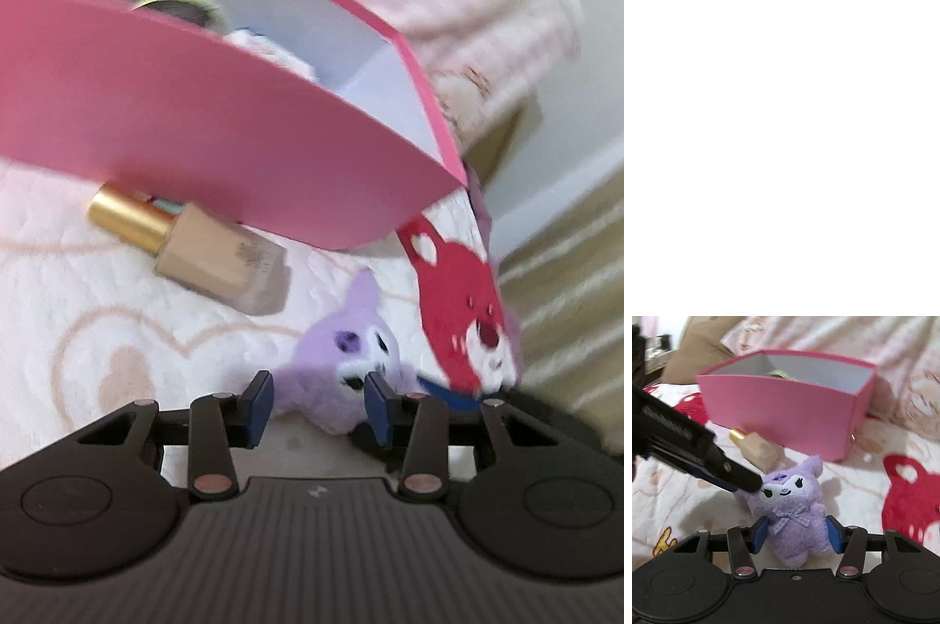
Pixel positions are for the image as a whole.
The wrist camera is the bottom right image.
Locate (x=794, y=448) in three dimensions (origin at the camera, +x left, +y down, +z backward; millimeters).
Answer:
(-13, -32, -265)

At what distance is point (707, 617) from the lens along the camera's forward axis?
0.108 feet

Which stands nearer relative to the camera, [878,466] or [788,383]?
[788,383]

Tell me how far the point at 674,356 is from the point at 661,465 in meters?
0.719

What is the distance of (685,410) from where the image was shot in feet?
1.311

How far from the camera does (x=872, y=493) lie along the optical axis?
0.656 ft

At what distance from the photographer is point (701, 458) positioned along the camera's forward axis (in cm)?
9.2

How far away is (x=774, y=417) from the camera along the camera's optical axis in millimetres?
241

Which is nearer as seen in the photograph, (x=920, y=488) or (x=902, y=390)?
(x=920, y=488)

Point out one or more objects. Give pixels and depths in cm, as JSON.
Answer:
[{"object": "pink box", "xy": [789, 411], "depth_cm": 21.9}]

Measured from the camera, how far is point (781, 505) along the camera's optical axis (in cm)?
13.8

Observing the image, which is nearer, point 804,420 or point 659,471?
point 804,420

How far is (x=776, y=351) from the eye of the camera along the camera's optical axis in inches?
14.20

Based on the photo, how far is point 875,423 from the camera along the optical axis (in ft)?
1.026

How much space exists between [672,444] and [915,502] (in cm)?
25.7

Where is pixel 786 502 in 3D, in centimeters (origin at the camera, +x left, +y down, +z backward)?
(-0.1, 2.5, -13.9)

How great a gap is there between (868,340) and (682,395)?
0.564 m

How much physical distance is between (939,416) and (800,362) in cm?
32.7
